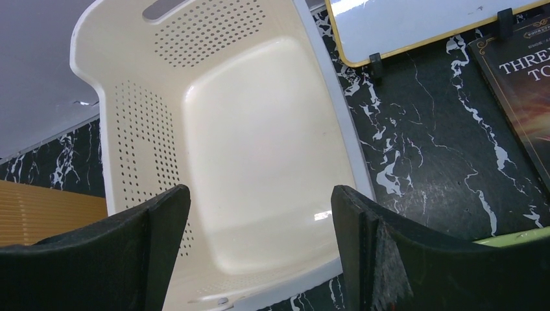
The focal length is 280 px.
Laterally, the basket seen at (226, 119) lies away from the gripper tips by 7 cm left.
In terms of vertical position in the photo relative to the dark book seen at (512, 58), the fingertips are further down.
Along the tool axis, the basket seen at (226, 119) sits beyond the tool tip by 26 cm.
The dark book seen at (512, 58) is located 37 cm from the end effector's fingertips.
